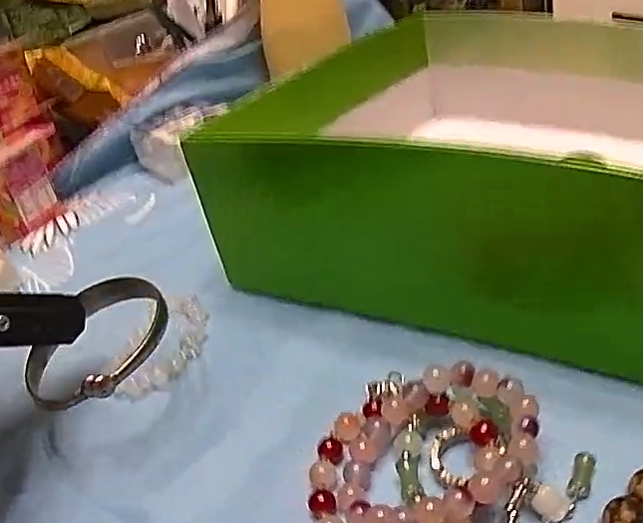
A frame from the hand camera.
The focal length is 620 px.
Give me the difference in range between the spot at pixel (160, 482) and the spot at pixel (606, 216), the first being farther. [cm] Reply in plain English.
Looks like 3.4 cm.
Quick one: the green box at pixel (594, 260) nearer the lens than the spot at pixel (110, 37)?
yes
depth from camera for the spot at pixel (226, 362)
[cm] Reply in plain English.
It's 22.9 cm away.
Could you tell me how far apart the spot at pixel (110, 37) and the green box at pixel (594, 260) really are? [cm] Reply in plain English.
Best guess: 54.3 cm.
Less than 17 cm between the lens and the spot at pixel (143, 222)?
no
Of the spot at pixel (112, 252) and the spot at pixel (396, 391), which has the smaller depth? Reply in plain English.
The spot at pixel (396, 391) is the nearer one.
